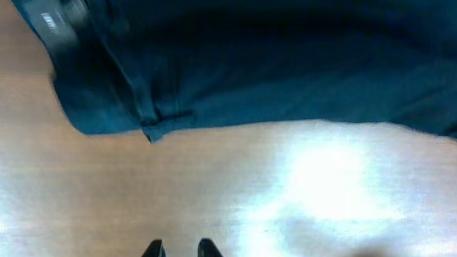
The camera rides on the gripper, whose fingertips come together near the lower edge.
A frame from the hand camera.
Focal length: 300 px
**Question:** Is 10 centimetres more than the distance from the fingertips to the navy garment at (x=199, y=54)? Return a boolean.
**Answer:** false

